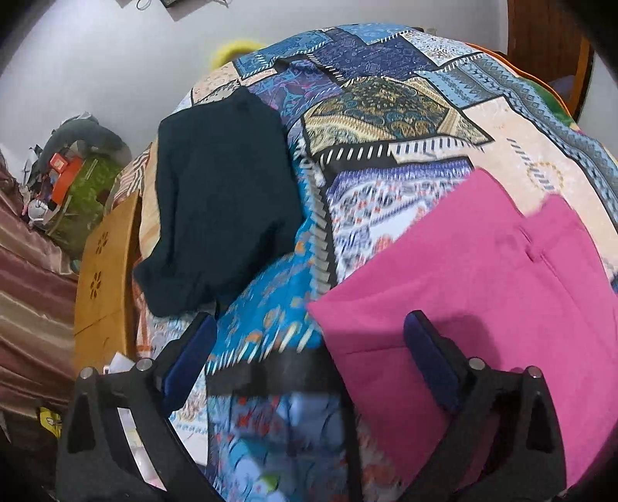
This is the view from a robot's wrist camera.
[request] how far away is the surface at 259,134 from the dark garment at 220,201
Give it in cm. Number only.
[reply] 9.5
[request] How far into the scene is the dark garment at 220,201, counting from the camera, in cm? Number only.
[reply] 24.5
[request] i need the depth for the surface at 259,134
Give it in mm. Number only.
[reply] 262
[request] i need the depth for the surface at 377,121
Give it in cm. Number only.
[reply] 22.0
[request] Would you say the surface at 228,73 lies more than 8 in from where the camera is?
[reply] yes
